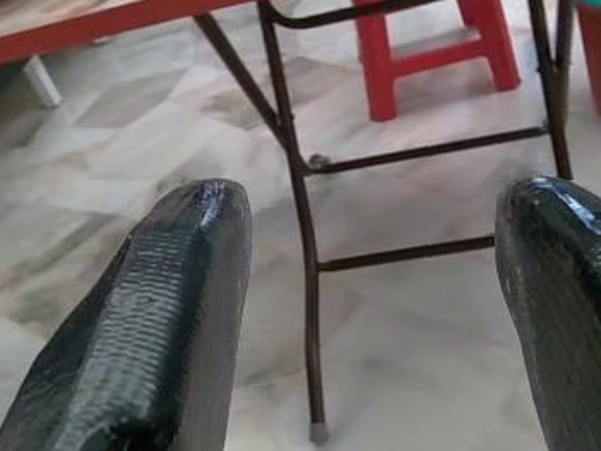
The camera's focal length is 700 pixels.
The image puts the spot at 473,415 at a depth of 0.952m.
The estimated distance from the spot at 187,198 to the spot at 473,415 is 0.938m.
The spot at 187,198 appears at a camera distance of 0.087m.
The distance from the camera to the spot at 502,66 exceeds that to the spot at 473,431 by 0.497m.
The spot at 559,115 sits 0.906m from the camera.
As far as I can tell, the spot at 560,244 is 0.079m from the camera.
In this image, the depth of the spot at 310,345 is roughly 0.987m.
